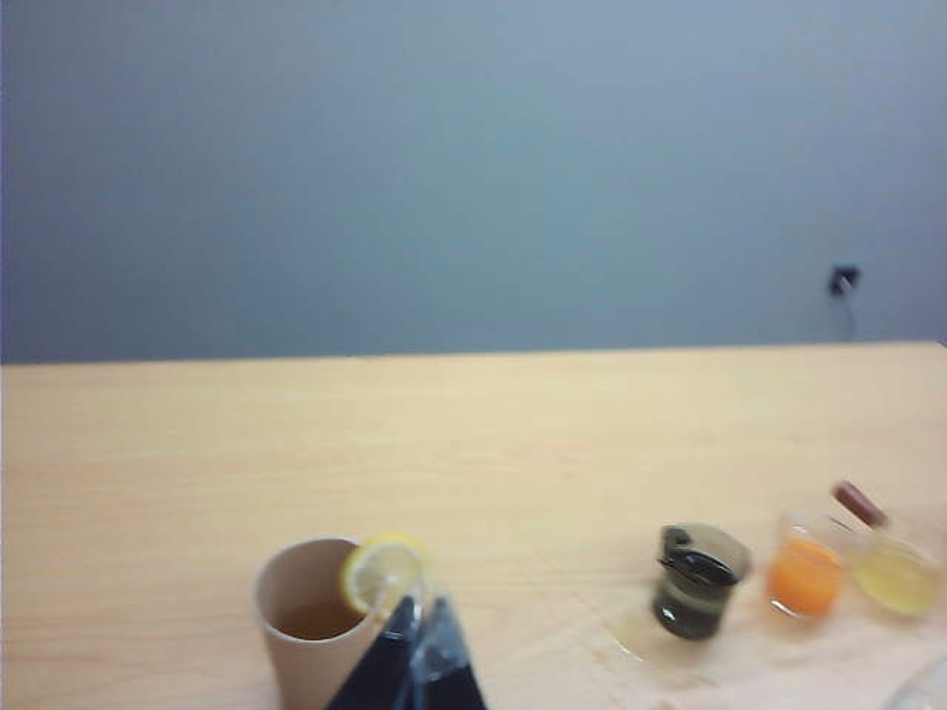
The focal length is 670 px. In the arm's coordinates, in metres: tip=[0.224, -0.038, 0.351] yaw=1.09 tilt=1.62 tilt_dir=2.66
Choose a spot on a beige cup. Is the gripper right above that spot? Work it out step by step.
Beige cup: at (311, 624)
Where the gripper would land: below the image
Offset right in the image: about -0.096 m
Offset up in the image: about 0.242 m
Image right, in the arm's axes = (cos(yaw), sin(yaw)) = (cos(1.09), sin(1.09)) = (0.462, 0.887)
Image up, in the arm's axes = (-sin(yaw), cos(yaw)) = (-0.887, 0.462)
Move = offset right * image right + offset up * image up = -0.096 * (0.462, 0.887) + 0.242 * (-0.887, 0.462) = (-0.259, 0.027) m
Target = tip + move = (0.224, -0.038) + (-0.259, 0.027) = (-0.035, -0.011) m
Length of the move = sqrt((-0.259)^2 + 0.027^2) = 0.260 m
Lined up (within 0.02 m)? 0.260 >= 0.02, so no
